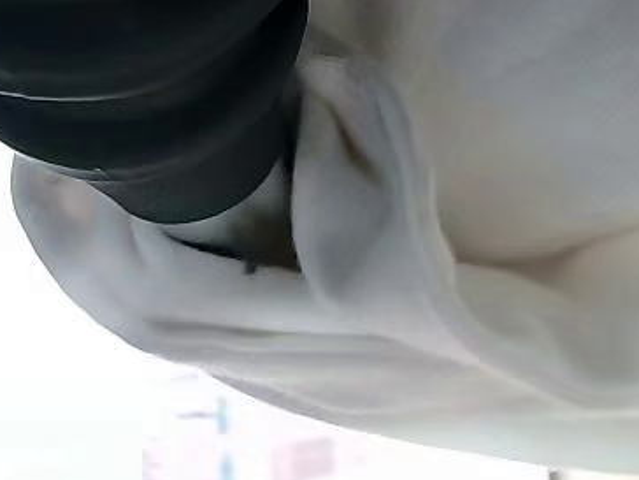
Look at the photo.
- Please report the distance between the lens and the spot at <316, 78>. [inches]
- 3.0 inches
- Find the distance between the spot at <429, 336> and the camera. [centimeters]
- 8.0 centimeters
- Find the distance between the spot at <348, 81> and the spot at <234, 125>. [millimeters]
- 19 millimeters
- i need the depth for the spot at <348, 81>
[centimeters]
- 7.4 centimeters
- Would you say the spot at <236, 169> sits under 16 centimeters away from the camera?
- Yes
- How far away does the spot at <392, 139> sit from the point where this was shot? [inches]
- 2.8 inches
